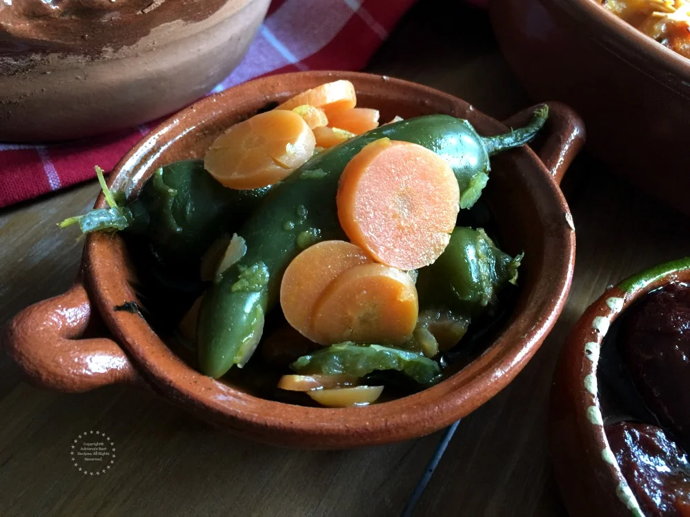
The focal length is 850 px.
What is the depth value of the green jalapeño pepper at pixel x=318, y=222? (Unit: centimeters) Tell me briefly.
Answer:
Looks like 19.0 cm.
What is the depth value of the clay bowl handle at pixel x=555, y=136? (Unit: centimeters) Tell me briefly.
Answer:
Looks like 22.0 cm.
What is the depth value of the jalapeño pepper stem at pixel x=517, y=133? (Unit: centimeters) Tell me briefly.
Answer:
Looks like 21.7 cm.
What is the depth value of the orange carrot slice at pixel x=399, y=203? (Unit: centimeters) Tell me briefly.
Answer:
Looks like 18.9 cm.
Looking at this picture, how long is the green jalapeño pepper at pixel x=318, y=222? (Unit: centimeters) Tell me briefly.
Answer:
Somewhere around 9.2 cm.
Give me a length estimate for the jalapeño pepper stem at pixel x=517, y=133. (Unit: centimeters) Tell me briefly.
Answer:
Somewhere around 1.8 cm.
